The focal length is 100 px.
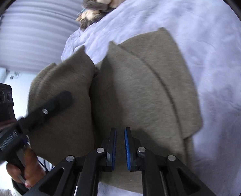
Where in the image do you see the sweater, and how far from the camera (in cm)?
[137, 86], 13.3 cm

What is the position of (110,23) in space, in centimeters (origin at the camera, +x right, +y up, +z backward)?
(-2.7, 21.4, -22.5)

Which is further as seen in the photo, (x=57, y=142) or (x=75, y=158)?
(x=57, y=142)

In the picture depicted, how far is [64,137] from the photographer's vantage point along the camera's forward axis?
97mm

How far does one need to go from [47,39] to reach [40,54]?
0.368m

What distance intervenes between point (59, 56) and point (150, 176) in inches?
82.50

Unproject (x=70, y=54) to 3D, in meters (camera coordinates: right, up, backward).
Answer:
(-0.383, 0.343, -0.653)

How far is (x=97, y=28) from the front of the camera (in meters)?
0.316

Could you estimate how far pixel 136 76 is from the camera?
0.138 m

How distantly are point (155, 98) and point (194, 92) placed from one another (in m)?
0.048

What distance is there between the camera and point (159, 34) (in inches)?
5.19

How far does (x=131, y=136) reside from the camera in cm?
8.8

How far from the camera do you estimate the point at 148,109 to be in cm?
11.6

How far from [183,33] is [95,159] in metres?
0.176

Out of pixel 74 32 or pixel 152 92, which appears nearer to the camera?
pixel 152 92

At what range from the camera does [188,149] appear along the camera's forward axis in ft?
0.261

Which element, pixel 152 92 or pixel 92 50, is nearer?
pixel 152 92

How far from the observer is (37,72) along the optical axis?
161.1cm
